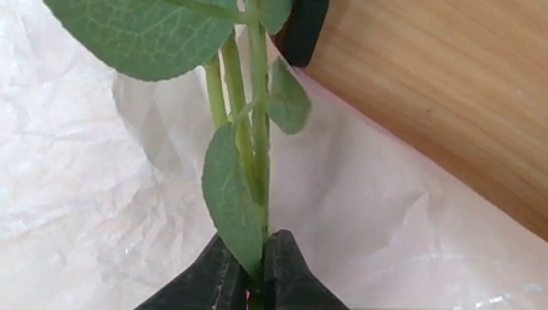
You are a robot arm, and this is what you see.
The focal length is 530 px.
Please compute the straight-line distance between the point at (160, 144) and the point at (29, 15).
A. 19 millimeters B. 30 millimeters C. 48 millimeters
C
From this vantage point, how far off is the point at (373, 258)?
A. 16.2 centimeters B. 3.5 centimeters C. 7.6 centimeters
A
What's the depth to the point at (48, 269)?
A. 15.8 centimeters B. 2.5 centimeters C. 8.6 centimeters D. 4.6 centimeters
A
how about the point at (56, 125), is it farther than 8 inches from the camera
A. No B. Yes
A
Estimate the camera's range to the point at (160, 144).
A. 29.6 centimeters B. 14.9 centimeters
B
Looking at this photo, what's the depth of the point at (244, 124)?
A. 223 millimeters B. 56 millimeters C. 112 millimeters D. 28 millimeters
C
